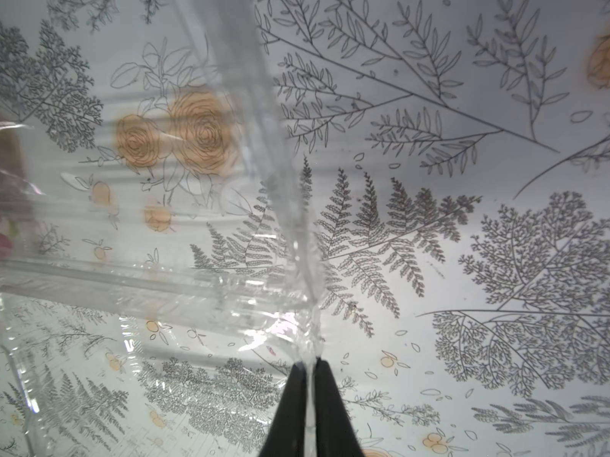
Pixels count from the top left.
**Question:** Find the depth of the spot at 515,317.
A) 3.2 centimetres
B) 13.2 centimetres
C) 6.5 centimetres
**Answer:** B

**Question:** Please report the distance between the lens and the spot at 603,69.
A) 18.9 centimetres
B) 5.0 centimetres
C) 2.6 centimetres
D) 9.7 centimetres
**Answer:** D

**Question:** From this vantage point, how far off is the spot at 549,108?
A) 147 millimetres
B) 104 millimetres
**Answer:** B

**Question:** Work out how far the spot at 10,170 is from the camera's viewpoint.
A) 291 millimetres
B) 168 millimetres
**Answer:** B

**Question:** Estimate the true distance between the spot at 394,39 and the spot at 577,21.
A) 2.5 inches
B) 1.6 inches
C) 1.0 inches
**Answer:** A

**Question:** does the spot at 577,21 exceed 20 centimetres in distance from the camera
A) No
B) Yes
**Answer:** A

